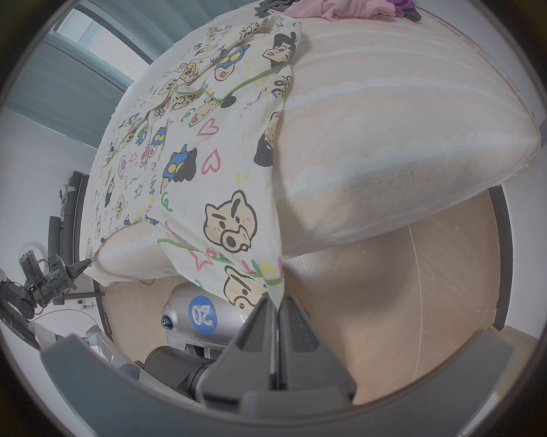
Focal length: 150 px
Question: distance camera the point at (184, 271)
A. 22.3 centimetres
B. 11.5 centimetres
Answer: B. 11.5 centimetres

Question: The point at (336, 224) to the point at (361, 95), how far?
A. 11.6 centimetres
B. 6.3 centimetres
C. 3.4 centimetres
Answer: A. 11.6 centimetres

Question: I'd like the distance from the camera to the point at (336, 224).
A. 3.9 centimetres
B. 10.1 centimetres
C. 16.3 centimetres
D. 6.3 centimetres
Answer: B. 10.1 centimetres

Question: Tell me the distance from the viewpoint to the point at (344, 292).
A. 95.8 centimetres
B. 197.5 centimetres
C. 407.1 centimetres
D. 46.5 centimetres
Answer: D. 46.5 centimetres

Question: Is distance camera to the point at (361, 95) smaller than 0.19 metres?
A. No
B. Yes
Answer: B. Yes

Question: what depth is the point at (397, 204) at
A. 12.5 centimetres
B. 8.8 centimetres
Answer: B. 8.8 centimetres

